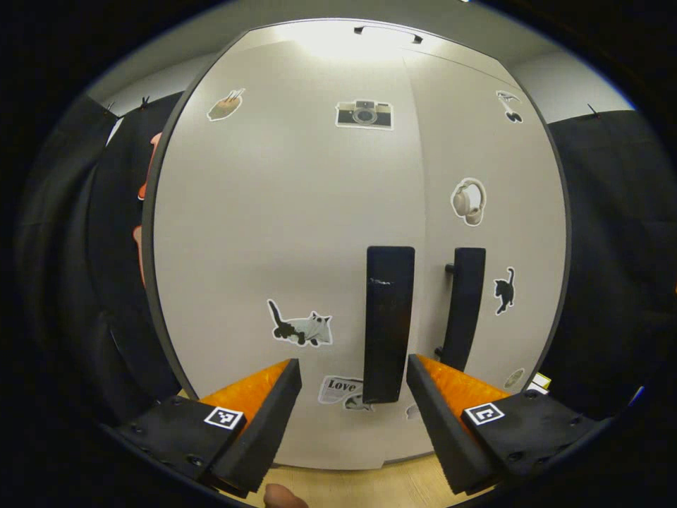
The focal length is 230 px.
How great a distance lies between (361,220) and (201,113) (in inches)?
8.87

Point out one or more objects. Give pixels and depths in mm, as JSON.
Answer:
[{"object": "pale shoe cabinet", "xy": [295, 212], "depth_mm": 187}]

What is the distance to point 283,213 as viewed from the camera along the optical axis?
0.19m

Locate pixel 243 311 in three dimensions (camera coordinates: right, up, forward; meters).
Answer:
(-0.089, -0.060, 0.192)

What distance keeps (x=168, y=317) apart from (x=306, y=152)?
0.24 m

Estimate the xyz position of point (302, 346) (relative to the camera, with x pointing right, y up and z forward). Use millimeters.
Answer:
(-35, -101, 200)

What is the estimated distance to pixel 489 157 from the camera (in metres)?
0.20

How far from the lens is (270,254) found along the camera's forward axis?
189 mm

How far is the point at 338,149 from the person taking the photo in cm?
18.4

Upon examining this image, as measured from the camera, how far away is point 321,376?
205mm

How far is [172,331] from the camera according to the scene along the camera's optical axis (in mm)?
187

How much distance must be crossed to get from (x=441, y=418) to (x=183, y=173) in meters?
0.28

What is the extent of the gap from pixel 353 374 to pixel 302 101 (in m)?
0.32

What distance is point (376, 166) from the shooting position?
18.9cm

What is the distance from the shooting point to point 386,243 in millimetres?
195
